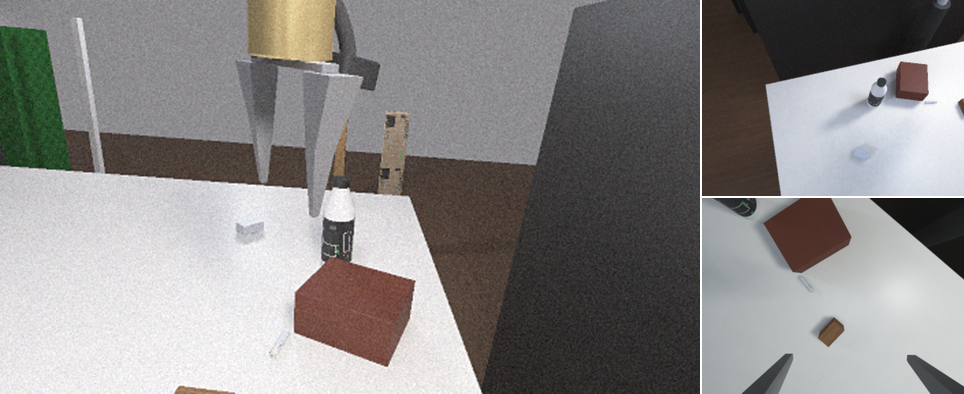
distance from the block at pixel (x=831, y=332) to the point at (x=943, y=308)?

approx. 0.279 meters

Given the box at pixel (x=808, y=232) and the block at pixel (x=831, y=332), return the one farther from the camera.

the block

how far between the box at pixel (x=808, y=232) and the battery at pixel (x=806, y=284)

approx. 0.115 meters

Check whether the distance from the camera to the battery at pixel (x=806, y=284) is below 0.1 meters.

no

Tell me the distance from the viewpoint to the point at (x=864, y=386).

approx. 0.357 meters

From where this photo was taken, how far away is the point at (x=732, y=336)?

approx. 0.349 meters

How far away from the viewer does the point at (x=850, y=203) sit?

approx. 0.293 meters

